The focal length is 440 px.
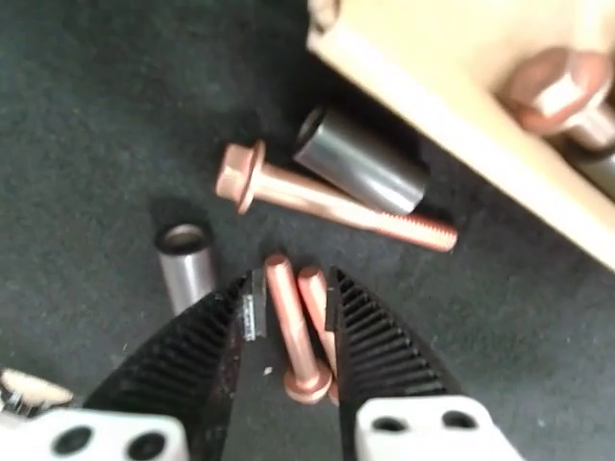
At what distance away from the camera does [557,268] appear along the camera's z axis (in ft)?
0.424

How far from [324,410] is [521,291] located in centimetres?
10.2

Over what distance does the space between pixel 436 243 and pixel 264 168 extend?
0.182 ft

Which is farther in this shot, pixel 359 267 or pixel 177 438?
pixel 359 267

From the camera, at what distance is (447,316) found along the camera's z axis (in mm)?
149

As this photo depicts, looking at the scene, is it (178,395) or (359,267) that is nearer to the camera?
(178,395)

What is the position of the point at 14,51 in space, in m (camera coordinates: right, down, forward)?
(-0.079, -0.048, 0.121)

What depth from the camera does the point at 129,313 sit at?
17.4 centimetres

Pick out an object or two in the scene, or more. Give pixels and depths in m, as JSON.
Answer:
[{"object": "dark sleeve", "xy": [360, 163], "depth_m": 0.113}]

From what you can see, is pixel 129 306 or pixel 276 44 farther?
pixel 129 306

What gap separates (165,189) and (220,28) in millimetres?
52

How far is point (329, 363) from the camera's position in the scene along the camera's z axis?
0.577 ft

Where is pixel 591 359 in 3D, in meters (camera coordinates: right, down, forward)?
(0.098, 0.045, 0.146)

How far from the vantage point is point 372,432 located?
0.071 meters

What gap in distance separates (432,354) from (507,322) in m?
0.068

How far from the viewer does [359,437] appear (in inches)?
2.83

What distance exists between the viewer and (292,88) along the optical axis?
11.4 centimetres

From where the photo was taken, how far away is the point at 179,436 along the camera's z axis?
7.3 cm
